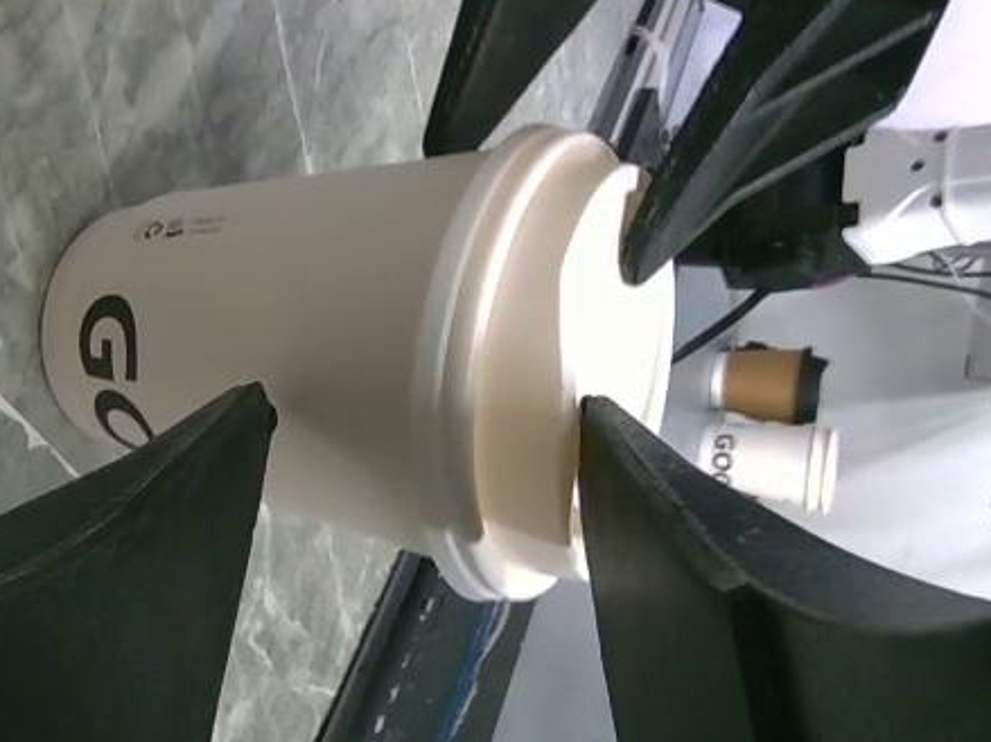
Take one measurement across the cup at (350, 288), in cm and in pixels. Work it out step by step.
True size ≈ 12.1 cm
Edges: (150, 201), (657, 421)
Size in the image = √((657 − 150)² + (421 − 201)²) = 553 px
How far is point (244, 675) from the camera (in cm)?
27.0
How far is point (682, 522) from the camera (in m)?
0.090
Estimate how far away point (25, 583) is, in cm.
7.1
